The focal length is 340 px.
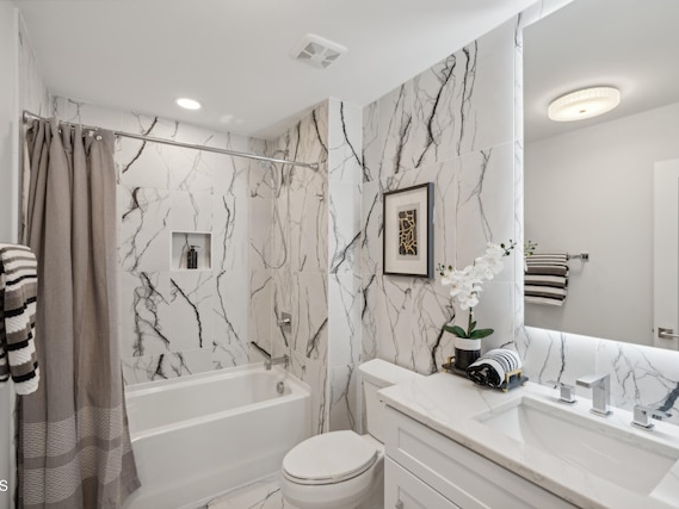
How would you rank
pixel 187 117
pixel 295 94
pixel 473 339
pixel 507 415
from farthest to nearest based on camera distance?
pixel 187 117, pixel 295 94, pixel 473 339, pixel 507 415

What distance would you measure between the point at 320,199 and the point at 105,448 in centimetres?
178

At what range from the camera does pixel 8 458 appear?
1.44 metres

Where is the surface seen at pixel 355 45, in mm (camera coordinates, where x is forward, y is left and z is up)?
(1682, -79, 1028)

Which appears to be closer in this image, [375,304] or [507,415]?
[507,415]

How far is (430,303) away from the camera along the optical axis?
1.86 meters

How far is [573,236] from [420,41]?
1148 millimetres

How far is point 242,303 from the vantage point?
9.67 feet

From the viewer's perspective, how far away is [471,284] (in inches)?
57.9

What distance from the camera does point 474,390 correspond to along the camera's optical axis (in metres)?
1.34

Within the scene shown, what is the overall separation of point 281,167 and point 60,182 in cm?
157

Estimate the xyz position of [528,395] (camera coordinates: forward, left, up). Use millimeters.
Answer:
(1274, -718, -535)

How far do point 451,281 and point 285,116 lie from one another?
178 centimetres

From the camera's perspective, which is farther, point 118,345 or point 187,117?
point 187,117

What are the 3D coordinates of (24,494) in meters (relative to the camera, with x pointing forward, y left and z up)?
(1.54, 1.37, -1.05)

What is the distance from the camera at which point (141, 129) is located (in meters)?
2.55

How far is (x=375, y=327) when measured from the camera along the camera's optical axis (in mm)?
2237

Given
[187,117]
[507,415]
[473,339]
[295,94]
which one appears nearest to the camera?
[507,415]

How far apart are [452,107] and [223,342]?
7.89 ft

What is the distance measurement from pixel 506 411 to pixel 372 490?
2.74 feet

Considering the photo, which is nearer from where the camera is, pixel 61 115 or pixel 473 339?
pixel 473 339

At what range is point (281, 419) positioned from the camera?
7.57 ft

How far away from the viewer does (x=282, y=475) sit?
5.25ft
